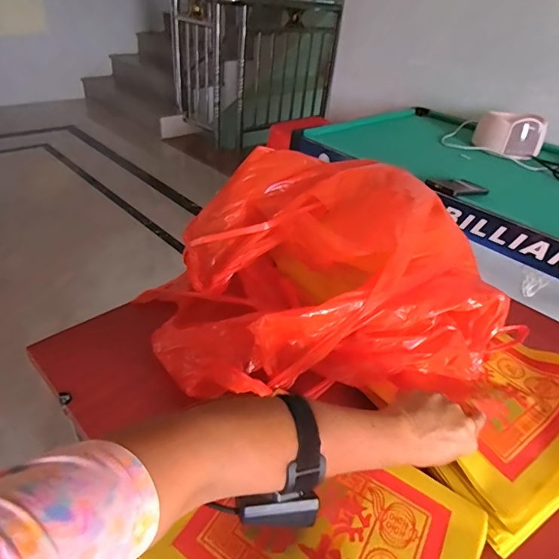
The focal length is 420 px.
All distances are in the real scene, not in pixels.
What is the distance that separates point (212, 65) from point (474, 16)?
1.678 metres

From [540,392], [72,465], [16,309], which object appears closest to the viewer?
[72,465]

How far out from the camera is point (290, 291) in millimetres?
618

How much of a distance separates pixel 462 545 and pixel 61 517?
365mm

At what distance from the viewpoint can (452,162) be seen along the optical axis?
3.636 ft

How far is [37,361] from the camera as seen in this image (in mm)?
562

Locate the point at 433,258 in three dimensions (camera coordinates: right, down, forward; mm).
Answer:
(227, -30, 615)

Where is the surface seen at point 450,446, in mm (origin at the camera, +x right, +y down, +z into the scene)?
(170, 166, 415)

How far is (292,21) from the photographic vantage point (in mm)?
2428

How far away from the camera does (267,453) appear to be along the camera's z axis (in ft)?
1.019

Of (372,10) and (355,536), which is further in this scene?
(372,10)

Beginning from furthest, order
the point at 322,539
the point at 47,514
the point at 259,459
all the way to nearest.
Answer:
the point at 322,539, the point at 259,459, the point at 47,514

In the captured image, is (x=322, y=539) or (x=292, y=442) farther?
(x=322, y=539)

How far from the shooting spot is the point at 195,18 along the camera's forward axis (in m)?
2.392

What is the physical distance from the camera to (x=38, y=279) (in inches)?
59.01

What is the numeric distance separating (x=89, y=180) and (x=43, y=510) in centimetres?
223.7

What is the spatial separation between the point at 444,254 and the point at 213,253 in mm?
352

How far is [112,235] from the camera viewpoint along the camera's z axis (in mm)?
1702

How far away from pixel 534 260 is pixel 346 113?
1122 millimetres

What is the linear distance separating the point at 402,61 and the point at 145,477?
5.377ft

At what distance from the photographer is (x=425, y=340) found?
522 mm

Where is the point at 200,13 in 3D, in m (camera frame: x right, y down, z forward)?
(-0.444, -1.488, 2.335)

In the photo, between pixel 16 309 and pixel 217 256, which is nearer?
pixel 217 256
